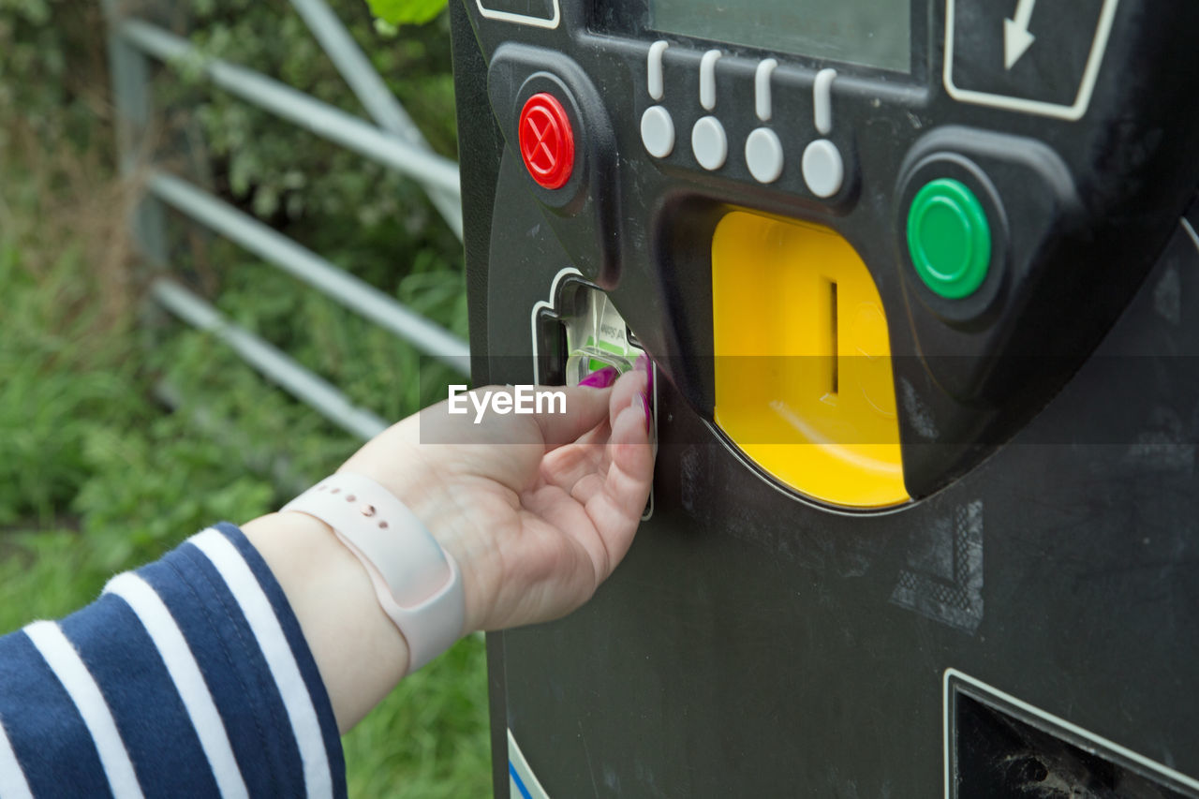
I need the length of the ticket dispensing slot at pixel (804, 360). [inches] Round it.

4

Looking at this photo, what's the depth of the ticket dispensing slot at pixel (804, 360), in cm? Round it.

66

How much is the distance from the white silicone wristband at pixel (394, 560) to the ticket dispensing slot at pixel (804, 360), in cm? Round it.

15

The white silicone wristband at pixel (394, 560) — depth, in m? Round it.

0.69

